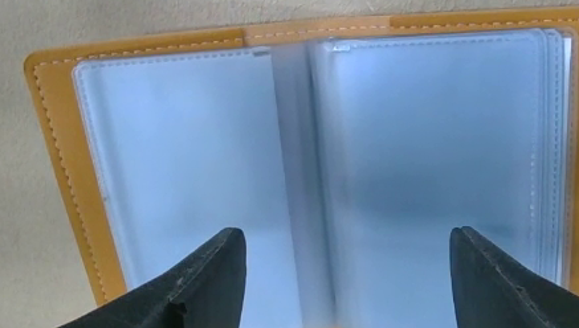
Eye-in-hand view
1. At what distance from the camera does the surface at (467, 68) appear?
5.6 inches
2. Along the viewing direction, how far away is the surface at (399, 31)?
5.9 inches
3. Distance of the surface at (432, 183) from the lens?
6.1 inches
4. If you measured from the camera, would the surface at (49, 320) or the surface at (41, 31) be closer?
the surface at (41, 31)
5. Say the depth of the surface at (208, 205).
6.7 inches
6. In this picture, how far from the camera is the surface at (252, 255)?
6.8 inches
